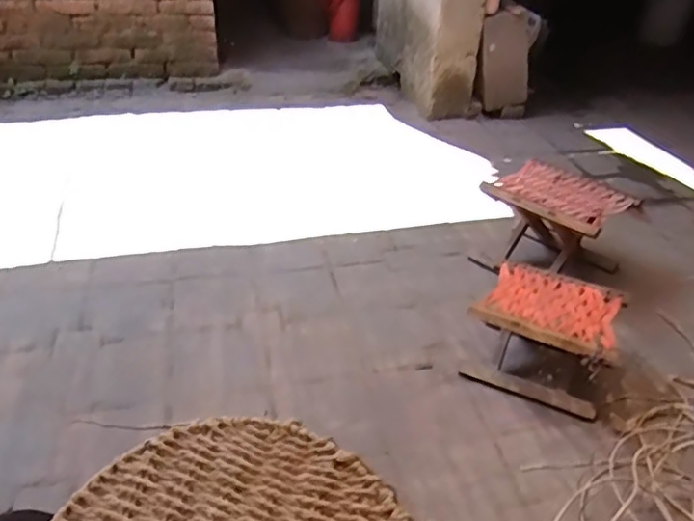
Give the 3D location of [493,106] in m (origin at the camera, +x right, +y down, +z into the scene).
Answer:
(0.676, -0.707, 2.773)

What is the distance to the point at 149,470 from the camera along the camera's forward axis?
0.448m

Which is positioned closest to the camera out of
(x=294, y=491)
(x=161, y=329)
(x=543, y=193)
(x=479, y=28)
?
(x=294, y=491)

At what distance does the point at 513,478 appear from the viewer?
1122 mm

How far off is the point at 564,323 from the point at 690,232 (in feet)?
3.375

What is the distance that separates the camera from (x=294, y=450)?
1.455ft

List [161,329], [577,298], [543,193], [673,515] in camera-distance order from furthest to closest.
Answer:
[543,193] > [161,329] > [577,298] > [673,515]

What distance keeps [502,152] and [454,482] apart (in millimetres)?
1610

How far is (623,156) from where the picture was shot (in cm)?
249.2

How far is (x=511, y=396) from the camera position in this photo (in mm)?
1275

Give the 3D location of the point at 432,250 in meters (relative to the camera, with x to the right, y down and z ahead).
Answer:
(0.251, -0.030, 1.778)

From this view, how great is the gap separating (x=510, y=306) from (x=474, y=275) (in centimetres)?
45.7

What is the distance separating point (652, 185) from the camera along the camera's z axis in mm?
2309

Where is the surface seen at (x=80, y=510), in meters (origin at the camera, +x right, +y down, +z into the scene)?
(-0.192, 0.180, 0.435)

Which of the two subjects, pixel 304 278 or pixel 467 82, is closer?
pixel 304 278

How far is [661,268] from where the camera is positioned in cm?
176.9

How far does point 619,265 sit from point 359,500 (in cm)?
156.9

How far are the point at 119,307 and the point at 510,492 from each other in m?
0.973

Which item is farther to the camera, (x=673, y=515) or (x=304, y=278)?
(x=304, y=278)

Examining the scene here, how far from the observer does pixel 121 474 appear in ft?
1.469

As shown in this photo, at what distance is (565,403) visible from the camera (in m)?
1.252

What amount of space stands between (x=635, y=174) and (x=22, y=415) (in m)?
2.246
